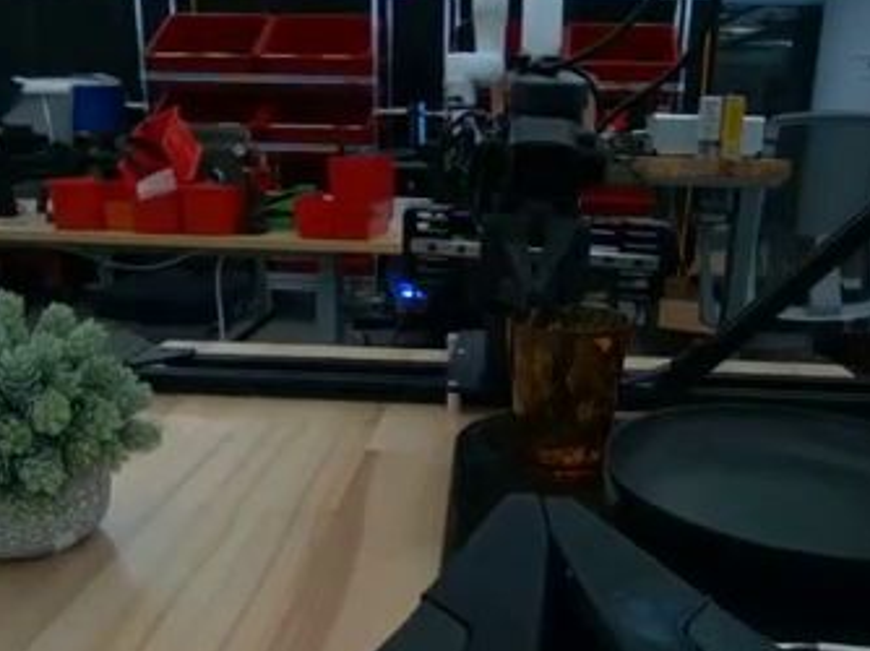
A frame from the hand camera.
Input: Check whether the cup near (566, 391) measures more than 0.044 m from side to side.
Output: yep
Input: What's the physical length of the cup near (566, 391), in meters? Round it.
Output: Roughly 0.13 m at its longest.
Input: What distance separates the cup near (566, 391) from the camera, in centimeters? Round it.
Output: Estimated at 60 cm.
